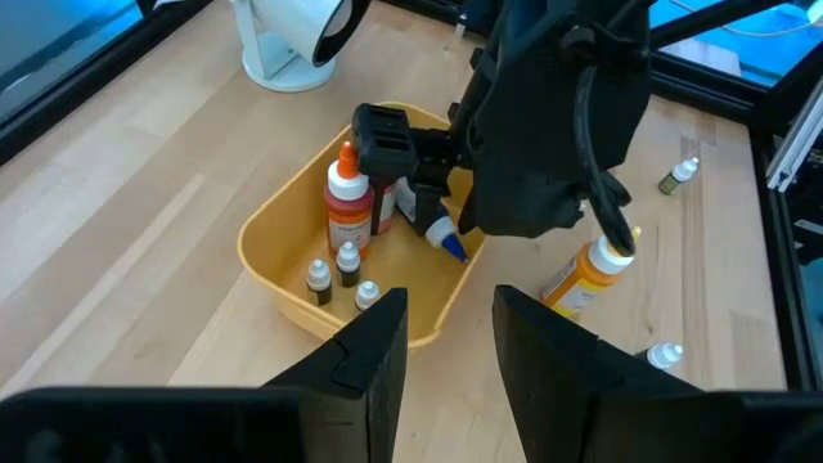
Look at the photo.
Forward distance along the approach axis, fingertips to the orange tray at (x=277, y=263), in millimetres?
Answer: approx. 191 millimetres
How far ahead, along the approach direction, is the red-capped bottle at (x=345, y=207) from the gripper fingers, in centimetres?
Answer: approx. 18.1 centimetres
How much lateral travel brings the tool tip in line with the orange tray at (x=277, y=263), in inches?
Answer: 4.5 inches left
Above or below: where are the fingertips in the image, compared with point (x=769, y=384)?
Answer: above
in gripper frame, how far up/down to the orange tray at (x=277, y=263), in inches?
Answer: 2.8 inches down
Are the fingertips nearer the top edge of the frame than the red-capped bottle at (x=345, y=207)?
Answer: no
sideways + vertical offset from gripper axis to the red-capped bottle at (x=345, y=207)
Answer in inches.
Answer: 2.3 inches left, 1.0 inches down
